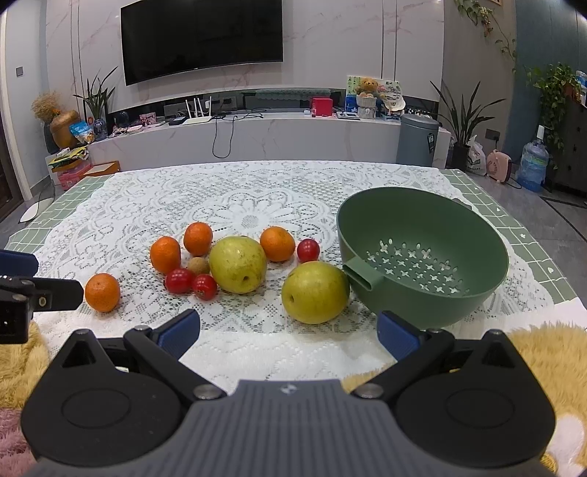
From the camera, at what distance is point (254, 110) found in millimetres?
1853

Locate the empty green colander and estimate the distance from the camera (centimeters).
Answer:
(422, 257), 35.0 centimeters

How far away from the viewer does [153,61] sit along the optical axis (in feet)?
4.918

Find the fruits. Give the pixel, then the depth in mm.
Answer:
(239,270), 273 mm

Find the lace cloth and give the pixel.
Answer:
(257, 206)

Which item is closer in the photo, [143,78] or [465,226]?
[465,226]

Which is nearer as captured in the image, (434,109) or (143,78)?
(143,78)

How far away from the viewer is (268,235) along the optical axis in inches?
13.31

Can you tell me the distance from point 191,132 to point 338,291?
1.820 meters

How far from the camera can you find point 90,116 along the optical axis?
5.693ft

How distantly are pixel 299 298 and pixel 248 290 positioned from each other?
6.8cm

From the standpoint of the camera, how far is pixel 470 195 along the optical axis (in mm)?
523

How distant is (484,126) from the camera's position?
5.742 ft

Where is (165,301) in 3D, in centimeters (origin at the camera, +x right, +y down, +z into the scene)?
(-14.4, 6.3, 29.4)

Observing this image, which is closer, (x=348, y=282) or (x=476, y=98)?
(x=348, y=282)

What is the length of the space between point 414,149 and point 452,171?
0.998 metres

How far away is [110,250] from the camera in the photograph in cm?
37.6

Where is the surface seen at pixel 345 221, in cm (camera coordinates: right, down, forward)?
(6.2, -2.9, 30.0)

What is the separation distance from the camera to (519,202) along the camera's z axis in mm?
1449

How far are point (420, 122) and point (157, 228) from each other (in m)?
1.557
